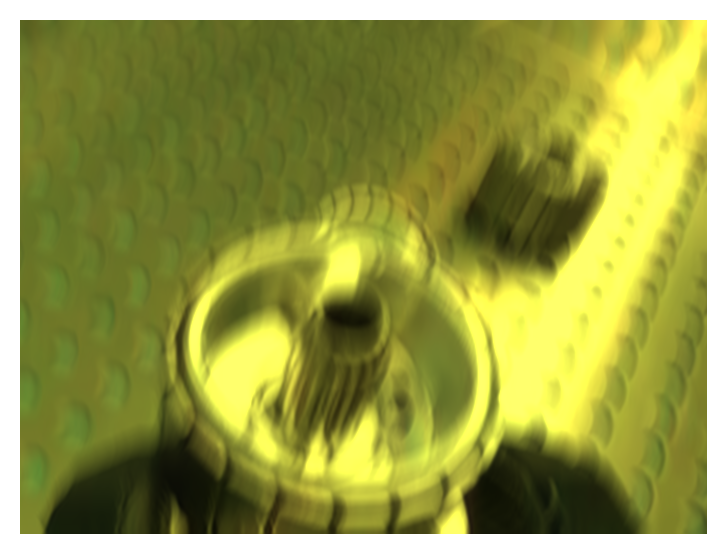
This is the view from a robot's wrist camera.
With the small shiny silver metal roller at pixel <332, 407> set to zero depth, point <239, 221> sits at 18.5 centimetres.
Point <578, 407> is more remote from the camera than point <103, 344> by 4.5 centimetres.
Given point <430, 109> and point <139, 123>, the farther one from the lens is point <430, 109>.
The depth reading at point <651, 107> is 41.1 centimetres.
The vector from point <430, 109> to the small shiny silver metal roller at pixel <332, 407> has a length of 27.4 centimetres.
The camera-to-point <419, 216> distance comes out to 30.8 centimetres.
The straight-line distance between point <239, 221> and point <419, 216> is 6.4 centimetres.
